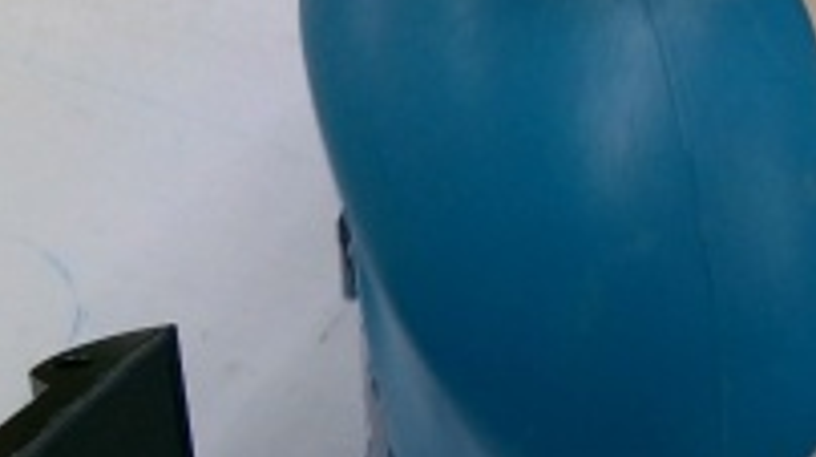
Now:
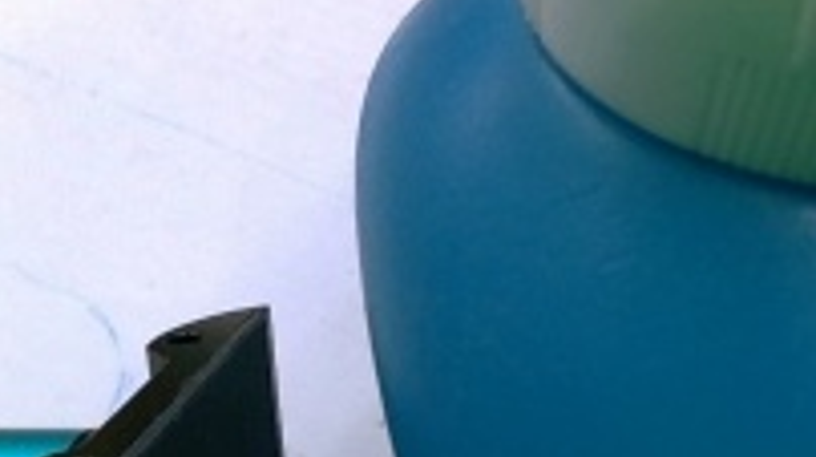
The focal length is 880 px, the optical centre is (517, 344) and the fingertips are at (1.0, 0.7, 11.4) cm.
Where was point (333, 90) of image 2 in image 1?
[257, 50]
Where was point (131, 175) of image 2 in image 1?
[71, 134]
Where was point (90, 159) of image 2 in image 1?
[30, 120]
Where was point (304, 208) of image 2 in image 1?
[239, 157]
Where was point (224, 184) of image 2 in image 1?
[162, 137]
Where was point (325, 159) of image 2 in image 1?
[255, 112]
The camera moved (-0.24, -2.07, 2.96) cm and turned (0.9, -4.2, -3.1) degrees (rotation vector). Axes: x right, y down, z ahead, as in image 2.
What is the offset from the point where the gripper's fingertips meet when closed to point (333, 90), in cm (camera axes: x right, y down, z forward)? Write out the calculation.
Same point in image 1: (257, 50)
Lens distortion: small
Without the rotation = (257, 50) rotated by (-0.9, 4.2, 3.1) degrees = (342, 59)
Parallax in y = 59 − 90 = -31 px
Pixels from centre = 59 − 344 = -285 px
Depth = (focal length × move down − pixels from centre × move ahead) / parallax = (880 × (-2.07) − (-285) × 2.96) / (-31) = (-1821.6 − (-843.6)) / (-31) = -978 / (-31) = 31.5 cm
Right of the camera = (x − centre x) × depth / focal length = (333 − 517) × 31.5 / 880 = -6.6 cm
Down from the camera = (y − centre y) × depth / focal length = (90 − 344) × 31.5 / 880 = -9.1 cm
Offset = (right, down, depth) − fingertips = (-6.6, -9.1, 31.5) − (1.0, 0.7, 11.4) = (-7.6, -9.8, 20.1) cm
Between the fingers? no
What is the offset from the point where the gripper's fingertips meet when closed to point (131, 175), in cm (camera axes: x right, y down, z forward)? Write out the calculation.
Same point in image 1: (71, 134)
Lens distortion: small
Without the rotation = (71, 134) rotated by (-0.9, 4.2, 3.1) degrees = (162, 134)
Parallax in y = 134 − 175 = -41 px
Pixels from centre = 134 − 344 = -210 px
Depth = (focal length × move down − pixels from centre × move ahead) / parallax = (880 × (-2.07) − (-210) × 2.96) / (-41) = (-1821.6 − (-621.6)) / (-41) = -1200 / (-41) = 29.3 cm
Right of the camera ≈ -13.0 cm
Down from the camera ≈ -5.6 cm
Offset = (right, down, depth) − fingertips = (-13.0, -5.6, 29.3) − (1.0, 0.7, 11.4) = (-14.0, -6.3, 17.9) cm
Between the fingers? no
